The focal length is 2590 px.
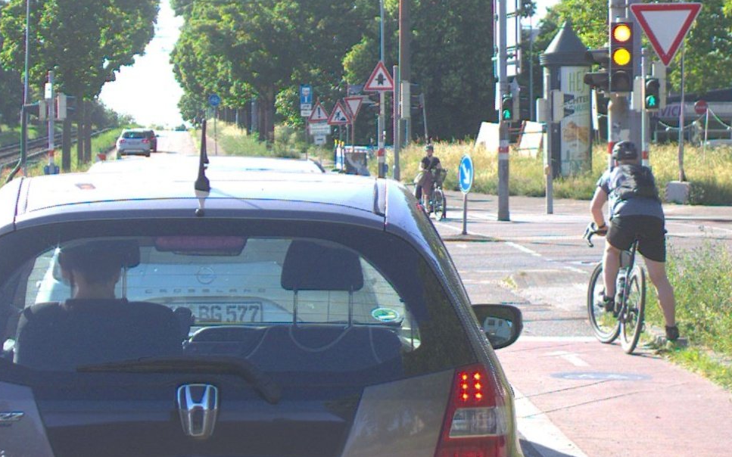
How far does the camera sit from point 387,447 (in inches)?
235

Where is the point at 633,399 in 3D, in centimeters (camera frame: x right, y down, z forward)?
(180, 114, 1748)

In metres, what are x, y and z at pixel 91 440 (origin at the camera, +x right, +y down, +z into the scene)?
(-0.63, 0.48, 5.92)

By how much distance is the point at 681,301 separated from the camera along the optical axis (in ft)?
74.8

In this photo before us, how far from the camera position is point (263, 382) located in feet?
24.4

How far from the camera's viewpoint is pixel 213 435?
5.91 meters

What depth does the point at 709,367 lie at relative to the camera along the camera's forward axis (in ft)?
64.8

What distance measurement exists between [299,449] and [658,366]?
14.0m

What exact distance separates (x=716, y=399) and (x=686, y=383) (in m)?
1.25

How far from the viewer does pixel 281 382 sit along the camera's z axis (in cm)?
742

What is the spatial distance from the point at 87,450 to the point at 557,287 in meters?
25.7

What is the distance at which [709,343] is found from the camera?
21.1 meters

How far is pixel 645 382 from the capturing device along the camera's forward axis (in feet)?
60.3

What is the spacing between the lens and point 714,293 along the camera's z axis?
73.8 ft

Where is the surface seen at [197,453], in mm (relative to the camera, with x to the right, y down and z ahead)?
(-393, 520, 6030)
